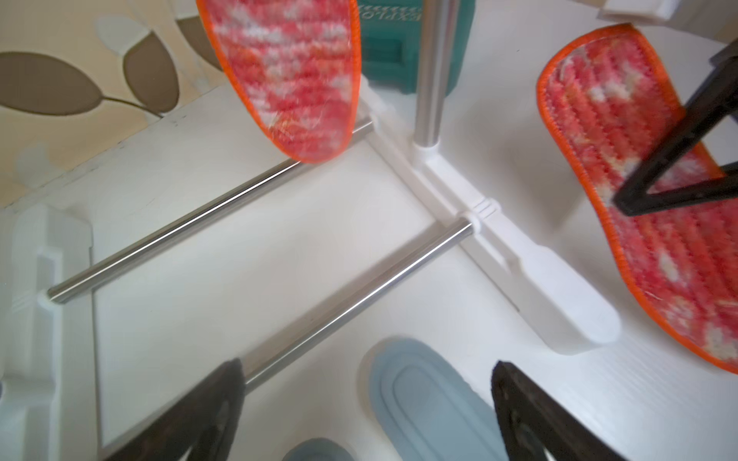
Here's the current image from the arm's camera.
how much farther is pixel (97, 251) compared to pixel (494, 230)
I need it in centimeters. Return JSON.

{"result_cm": 7.9}

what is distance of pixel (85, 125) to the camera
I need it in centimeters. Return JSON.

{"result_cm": 36.6}

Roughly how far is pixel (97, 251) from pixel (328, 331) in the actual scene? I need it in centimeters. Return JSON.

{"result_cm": 28.4}

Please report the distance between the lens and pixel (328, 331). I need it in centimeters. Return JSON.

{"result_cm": 22.4}

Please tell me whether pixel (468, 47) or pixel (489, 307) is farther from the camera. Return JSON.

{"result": "pixel (468, 47)"}

